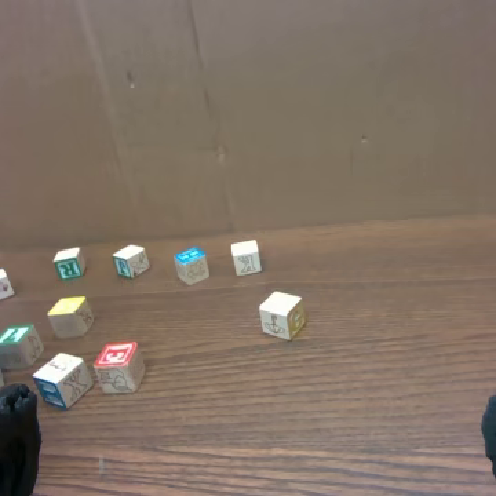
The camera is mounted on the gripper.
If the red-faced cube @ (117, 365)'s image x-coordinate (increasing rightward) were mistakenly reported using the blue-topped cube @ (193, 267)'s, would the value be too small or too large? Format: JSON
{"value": "too large"}

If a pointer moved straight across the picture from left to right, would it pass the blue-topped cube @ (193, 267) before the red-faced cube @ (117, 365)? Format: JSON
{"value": "no"}

